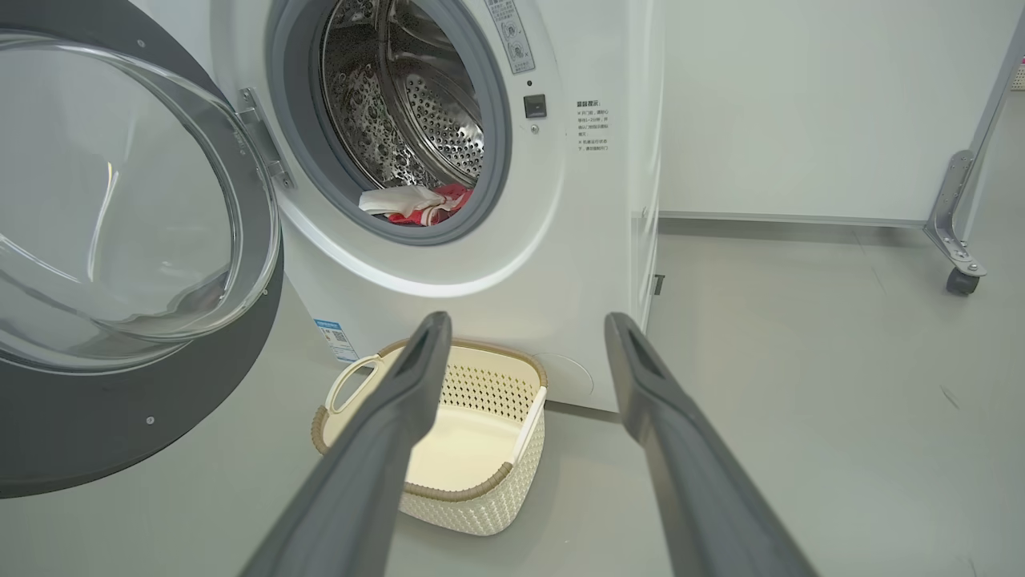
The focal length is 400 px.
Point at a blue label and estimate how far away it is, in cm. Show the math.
Position in the image: (335, 336)
Edges: (325, 320), (351, 362)
Size in the image = sqrt((351 - 325)**2 + (362 - 320)**2) = 49 px
True size ~ 9.6 cm
Distance from the camera = focal length * true size / size in the image = 400 * 9.6 / 49 = 78.4 cm
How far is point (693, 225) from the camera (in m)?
1.11
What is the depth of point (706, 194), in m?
0.93
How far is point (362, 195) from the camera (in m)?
0.56
